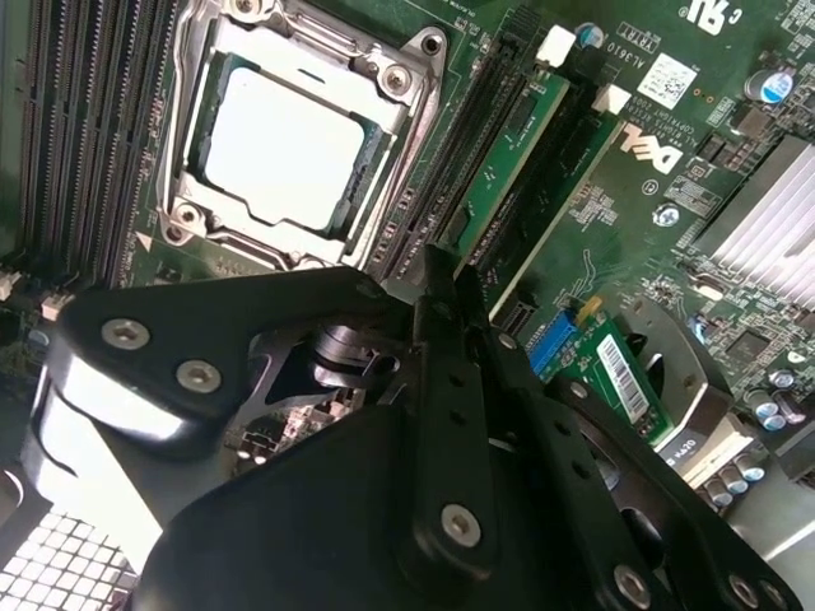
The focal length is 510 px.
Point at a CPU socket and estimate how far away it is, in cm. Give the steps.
Location: (301, 121)
Opposite edges: (172, 116), (417, 156)
Size in pixels = sqrt((417 - 172)^2 + (156 - 116)^2) = 248 px
Real size ≈ 7.8 cm
Depth = focal length * real size / size in pixels = 510 * 7.8 / 248 = 16.0 cm
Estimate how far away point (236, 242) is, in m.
0.177
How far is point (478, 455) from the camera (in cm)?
7.9
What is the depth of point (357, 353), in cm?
11.5
